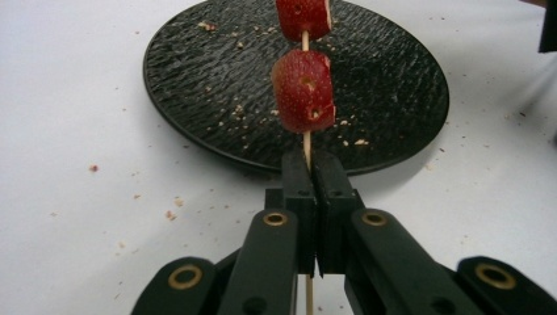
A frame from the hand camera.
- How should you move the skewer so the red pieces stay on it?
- Move it slowly and smoothly, keeping a steady grip on the stick so the pieces don't slip off.
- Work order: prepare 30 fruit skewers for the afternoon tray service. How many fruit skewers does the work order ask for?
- 30 fruit skewers
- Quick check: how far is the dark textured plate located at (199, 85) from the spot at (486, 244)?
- About 19.0 cm.
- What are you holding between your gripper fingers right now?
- I'm holding a thin wooden skewer with red pieces on it.
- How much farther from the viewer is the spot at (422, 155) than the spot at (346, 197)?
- By about 10.8 cm.
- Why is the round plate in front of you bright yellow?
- The round plate isn't yellow; it is black.
